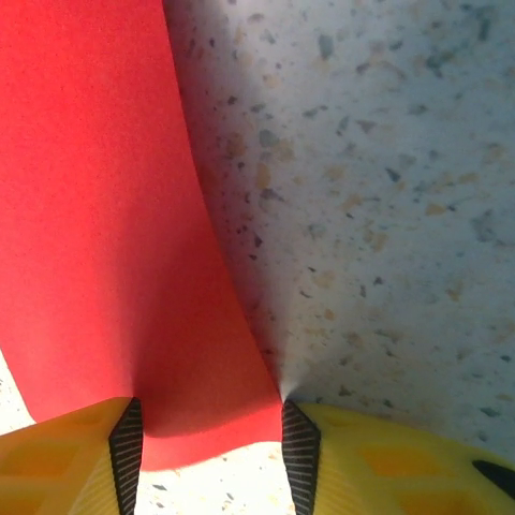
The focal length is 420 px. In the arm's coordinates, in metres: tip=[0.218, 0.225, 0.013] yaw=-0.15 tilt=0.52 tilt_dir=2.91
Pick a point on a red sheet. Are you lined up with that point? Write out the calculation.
Red sheet: pixel (40, 107)
Spot straight below the gripper: (224, 404)
Error right in the image ≈ -0.045 m
Error up in the image ≈ 0.064 m
Image right, in the arm's axes = (cos(yaw), sin(yaw)) = (cos(-0.15), sin(-0.15)) = (0.989, -0.149)
Image up, in the arm's axes = (-sin(yaw), cos(yaw)) = (0.149, 0.989)
Move = error right * image right + error up * image up = -0.045 * (0.989, -0.149) + 0.064 * (0.149, 0.989) = (-0.035, 0.070) m
Target = tip + move = (0.218, 0.225) + (-0.035, 0.070) = (0.183, 0.295) m
Distance to move = sqrt((-0.035)^2 + 0.070^2) = 0.078 m
Lined up (within 0.02 m)? 0.078 >= 0.02, so no
